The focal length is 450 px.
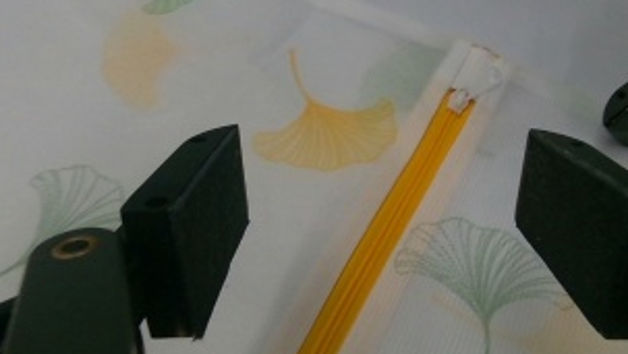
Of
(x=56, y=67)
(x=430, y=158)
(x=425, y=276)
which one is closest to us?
(x=425, y=276)

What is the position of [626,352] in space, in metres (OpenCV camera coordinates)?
(0.095, 0.054, 0.129)

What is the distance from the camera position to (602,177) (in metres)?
0.07

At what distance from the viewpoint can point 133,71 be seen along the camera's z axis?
18.3cm

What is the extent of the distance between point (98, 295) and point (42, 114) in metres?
0.14

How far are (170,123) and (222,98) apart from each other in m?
0.02

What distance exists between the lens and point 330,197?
0.15 metres

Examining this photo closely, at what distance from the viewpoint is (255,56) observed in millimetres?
186

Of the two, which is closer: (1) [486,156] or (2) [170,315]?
(2) [170,315]

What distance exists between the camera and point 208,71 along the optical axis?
183 mm

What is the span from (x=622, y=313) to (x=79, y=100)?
0.18 meters

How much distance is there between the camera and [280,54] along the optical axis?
0.615 ft

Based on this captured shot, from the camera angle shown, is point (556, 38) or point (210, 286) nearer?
point (210, 286)

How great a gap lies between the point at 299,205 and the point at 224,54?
3.01 inches

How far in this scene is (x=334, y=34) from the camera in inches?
7.62

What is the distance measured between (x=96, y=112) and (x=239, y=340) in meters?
0.10

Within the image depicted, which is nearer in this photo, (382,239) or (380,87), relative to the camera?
(382,239)

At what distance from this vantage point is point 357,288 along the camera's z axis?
0.14m

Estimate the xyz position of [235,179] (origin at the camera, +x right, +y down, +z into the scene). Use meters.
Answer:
(-0.017, 0.000, 0.099)

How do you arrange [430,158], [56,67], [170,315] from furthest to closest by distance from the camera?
[56,67]
[430,158]
[170,315]

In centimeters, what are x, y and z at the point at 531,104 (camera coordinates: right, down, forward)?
(8.8, -2.9, 17.4)

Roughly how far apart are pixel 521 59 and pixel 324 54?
85 mm

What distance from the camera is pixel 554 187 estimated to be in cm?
8.8
